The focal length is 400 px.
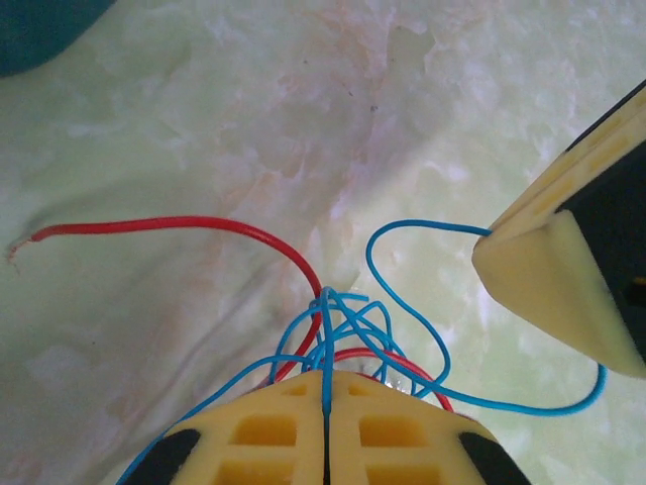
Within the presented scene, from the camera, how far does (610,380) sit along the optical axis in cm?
21.6

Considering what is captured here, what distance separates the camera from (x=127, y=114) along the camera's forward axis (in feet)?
0.528

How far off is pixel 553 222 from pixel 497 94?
0.693ft

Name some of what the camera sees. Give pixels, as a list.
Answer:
- red cable [203, 225]
- blue cable [348, 323]

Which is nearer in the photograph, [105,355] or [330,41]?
[105,355]

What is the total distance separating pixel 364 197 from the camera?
191mm

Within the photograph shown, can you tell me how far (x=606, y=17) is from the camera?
1.042 ft

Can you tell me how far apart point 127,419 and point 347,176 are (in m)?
0.134

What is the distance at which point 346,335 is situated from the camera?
0.539 feet

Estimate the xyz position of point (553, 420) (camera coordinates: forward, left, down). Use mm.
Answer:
(196, -115, 89)

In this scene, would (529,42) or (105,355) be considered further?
(529,42)

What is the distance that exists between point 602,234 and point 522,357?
0.521 feet

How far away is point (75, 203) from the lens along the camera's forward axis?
14.6cm

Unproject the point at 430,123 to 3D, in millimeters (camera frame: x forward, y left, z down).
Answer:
(219, -59, -65)

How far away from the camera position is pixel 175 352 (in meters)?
0.145

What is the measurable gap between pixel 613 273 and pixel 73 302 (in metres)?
0.154

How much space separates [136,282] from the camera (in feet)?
0.480
